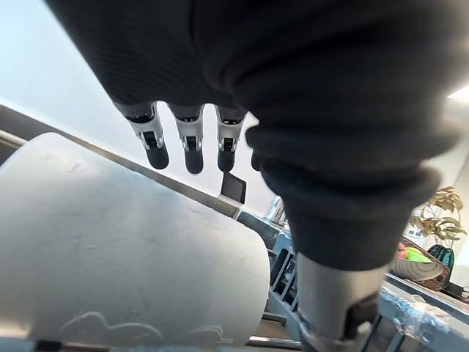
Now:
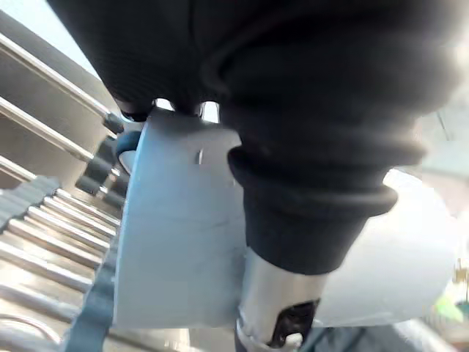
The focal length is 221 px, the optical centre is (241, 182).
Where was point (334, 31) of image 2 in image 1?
on the gripper
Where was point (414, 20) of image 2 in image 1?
on the gripper
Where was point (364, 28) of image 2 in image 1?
on the gripper
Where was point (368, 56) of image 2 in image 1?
on the gripper
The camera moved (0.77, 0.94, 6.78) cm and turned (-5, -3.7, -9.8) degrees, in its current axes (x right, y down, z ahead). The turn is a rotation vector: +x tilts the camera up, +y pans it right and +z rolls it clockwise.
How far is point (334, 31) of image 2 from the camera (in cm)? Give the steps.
Match in image 1: it moves with the camera, so can't triangulate
Depth ≈ 4.1 cm
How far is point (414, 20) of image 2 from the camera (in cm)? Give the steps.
Match in image 1: it moves with the camera, so can't triangulate
Depth ≈ 4.0 cm
